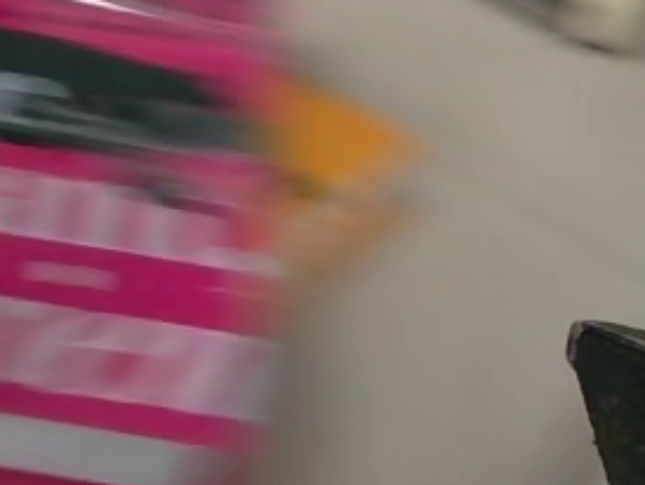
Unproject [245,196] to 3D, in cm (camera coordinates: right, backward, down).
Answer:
(-1.9, -22.9, -1.1)

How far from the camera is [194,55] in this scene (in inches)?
10.60

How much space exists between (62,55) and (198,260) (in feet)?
0.287

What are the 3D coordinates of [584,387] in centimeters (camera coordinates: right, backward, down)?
(2.7, -10.4, 1.5)

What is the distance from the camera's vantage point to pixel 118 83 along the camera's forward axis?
251mm

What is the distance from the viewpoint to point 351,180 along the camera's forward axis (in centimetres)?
29.5

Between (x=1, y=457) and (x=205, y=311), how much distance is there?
0.053 metres

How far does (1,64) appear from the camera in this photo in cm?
24.8

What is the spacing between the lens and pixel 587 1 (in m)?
0.428

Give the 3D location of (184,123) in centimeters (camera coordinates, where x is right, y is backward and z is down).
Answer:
(-3.7, -24.4, -3.2)

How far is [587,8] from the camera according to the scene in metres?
0.429

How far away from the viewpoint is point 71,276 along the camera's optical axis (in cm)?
19.8

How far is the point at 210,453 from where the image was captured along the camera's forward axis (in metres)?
0.181

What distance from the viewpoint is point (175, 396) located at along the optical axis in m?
0.185
